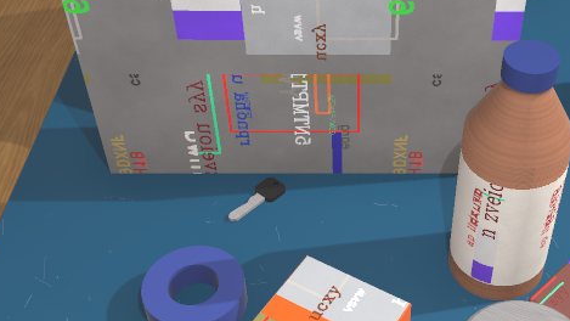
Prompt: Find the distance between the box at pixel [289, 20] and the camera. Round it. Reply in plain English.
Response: Looks like 54 cm.

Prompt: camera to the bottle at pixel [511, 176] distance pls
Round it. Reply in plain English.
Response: Estimated at 47 cm.

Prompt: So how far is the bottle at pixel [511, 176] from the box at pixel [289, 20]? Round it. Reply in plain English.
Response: Looks like 17 cm.

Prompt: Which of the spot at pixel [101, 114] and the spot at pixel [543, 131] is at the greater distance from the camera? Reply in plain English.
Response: The farther one is the spot at pixel [101, 114].

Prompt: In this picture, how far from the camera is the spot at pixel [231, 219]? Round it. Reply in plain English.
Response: 60 cm from the camera.

